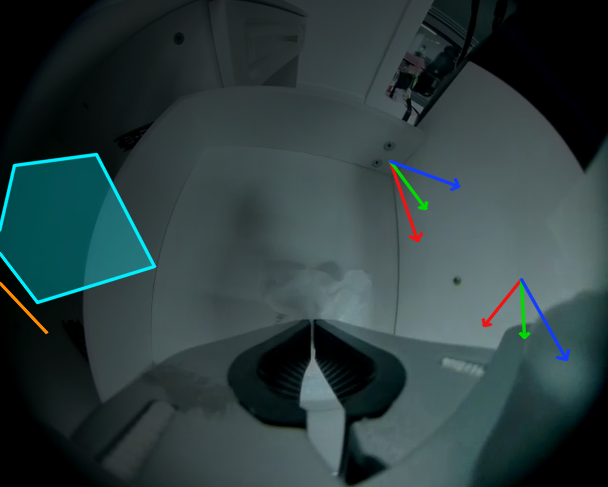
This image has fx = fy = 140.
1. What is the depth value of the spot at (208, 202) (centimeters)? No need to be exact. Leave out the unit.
14
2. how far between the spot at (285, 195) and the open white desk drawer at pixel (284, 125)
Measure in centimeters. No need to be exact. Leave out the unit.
8
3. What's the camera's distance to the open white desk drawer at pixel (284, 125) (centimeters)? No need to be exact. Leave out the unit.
13
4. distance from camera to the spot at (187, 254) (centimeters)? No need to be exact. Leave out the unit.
13
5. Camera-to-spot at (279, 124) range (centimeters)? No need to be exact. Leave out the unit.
13
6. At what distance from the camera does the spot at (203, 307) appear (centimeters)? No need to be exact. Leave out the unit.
12
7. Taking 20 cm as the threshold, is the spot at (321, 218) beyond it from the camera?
No.
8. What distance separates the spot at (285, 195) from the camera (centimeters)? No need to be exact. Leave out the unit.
16
